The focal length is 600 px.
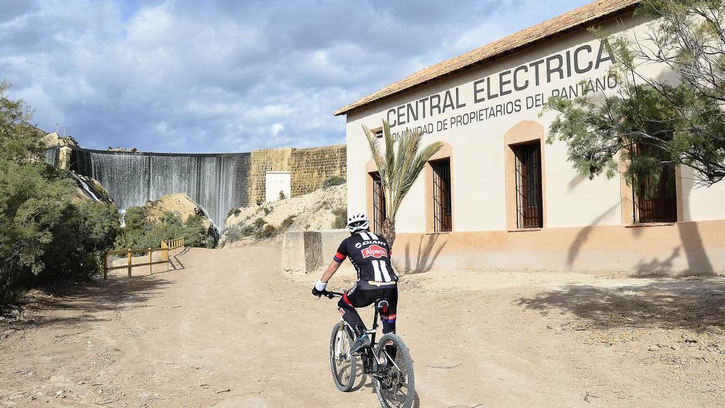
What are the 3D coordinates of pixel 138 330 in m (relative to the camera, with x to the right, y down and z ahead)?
(-3.76, 2.12, 9.98)

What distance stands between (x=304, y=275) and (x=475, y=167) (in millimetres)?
6122

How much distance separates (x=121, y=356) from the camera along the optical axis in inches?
306

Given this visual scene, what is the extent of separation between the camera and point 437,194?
1791 centimetres

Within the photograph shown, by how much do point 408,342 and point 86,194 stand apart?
3420cm

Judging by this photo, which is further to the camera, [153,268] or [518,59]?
[153,268]

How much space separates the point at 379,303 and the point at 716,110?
4167 mm

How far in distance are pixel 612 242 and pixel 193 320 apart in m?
8.81

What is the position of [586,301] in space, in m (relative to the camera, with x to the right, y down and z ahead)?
(3.60, 1.58, 9.60)

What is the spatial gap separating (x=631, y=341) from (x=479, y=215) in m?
9.05

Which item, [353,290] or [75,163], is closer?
[353,290]

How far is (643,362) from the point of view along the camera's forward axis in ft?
20.7

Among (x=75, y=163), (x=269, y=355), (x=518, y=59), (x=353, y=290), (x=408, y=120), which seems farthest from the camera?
(x=75, y=163)

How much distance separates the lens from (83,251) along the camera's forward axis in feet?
52.8

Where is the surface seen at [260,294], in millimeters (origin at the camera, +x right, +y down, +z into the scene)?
(-2588, 2304, 15156)

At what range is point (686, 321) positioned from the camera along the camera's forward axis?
25.3 ft

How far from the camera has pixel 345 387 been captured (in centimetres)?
570

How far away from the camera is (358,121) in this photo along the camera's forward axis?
67.7 feet

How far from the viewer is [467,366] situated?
6.71 m

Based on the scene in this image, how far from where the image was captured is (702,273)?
1134cm

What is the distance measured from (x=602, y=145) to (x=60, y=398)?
657 centimetres

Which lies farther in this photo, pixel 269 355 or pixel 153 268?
pixel 153 268

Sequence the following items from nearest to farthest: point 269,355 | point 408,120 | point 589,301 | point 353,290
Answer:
point 353,290 → point 269,355 → point 589,301 → point 408,120
